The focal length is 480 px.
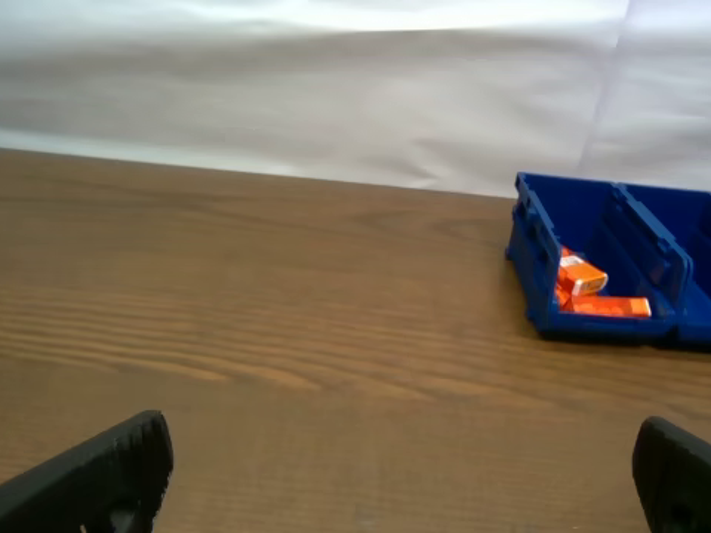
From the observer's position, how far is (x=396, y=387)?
12.80 inches

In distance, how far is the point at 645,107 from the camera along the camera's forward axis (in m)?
0.520

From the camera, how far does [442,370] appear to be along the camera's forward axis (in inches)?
13.34

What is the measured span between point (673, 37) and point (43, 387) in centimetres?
64.2

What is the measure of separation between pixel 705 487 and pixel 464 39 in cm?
52.4

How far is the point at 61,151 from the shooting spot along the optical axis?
2.110ft

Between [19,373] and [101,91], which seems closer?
[19,373]

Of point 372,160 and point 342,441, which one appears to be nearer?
point 342,441

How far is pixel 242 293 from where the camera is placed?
1.338 feet

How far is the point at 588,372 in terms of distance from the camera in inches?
13.43

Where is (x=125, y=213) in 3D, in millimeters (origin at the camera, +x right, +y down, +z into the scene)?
(-237, -54, 515)

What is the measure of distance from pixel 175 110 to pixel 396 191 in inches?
11.14

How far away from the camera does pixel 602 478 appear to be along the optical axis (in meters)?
0.268

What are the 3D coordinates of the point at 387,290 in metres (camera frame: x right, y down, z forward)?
(0.029, 0.021, 0.418)

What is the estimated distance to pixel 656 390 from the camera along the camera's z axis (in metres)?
0.328

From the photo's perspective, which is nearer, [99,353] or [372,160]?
[99,353]

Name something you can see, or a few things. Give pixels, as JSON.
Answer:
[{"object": "tray", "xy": [699, 317]}]

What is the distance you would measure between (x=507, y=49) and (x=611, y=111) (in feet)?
0.466
